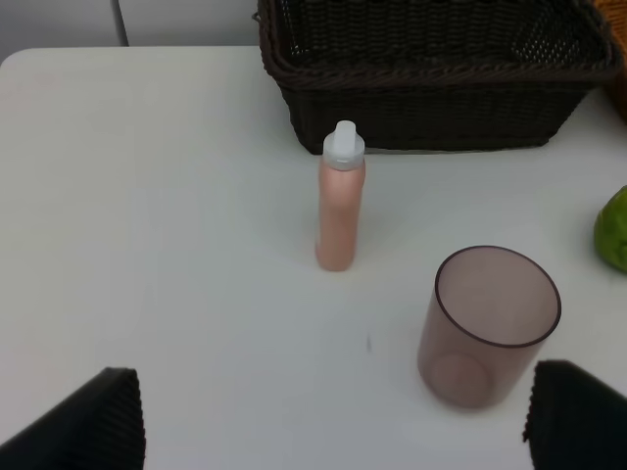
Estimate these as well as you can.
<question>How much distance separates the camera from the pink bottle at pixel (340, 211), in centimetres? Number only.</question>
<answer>41.9</answer>
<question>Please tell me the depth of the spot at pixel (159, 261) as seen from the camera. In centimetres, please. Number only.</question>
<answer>47.0</answer>
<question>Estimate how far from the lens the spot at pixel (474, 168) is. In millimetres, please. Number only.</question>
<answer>552</answer>
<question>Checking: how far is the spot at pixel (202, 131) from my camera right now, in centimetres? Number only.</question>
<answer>57.1</answer>
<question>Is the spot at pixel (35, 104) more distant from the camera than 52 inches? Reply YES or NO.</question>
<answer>NO</answer>
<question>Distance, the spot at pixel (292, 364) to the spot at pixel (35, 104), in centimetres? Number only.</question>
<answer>37.8</answer>
